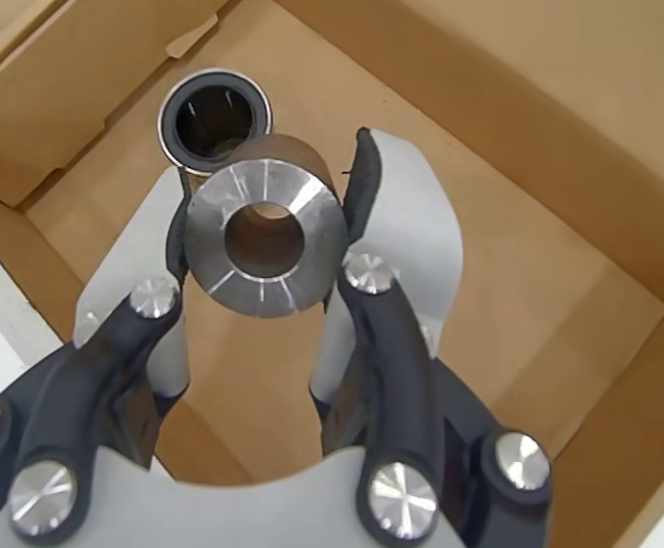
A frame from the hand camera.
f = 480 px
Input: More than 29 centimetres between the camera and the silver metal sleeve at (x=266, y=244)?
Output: No
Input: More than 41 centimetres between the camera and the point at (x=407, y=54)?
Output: No
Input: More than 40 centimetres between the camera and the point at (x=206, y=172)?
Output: No
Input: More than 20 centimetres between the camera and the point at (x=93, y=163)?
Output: Yes
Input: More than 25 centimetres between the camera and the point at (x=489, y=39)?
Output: No
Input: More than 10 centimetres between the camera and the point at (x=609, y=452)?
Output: Yes
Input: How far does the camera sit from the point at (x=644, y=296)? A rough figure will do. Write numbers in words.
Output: Twenty-six centimetres
